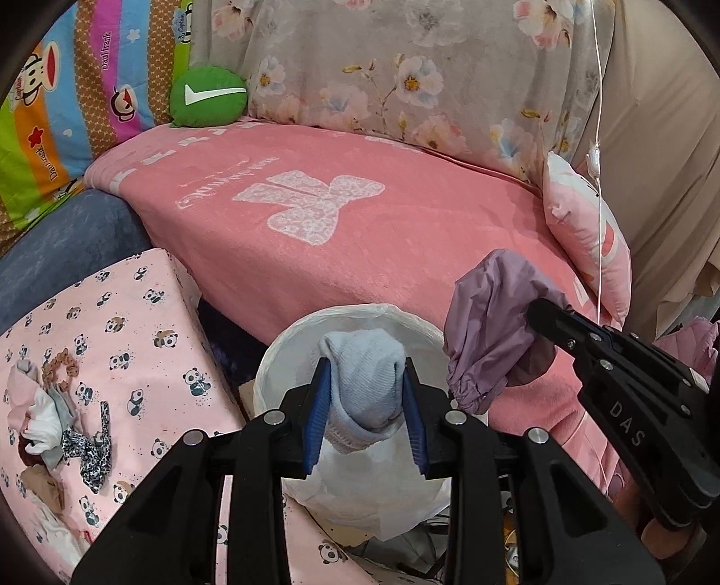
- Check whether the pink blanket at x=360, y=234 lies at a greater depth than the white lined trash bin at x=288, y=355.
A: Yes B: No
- A
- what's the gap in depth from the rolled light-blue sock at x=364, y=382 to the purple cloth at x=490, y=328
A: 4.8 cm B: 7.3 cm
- A
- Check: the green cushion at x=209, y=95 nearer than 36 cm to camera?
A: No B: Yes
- A
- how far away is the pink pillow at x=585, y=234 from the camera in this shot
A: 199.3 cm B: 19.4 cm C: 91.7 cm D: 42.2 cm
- D
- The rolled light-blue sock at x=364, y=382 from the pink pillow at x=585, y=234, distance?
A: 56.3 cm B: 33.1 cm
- A
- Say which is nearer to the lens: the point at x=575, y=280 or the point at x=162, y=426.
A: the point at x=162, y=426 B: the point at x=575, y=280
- A
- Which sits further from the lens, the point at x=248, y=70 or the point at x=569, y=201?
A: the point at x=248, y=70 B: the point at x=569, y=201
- A
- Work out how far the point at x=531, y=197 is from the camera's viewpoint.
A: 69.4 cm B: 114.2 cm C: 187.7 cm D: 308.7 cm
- A
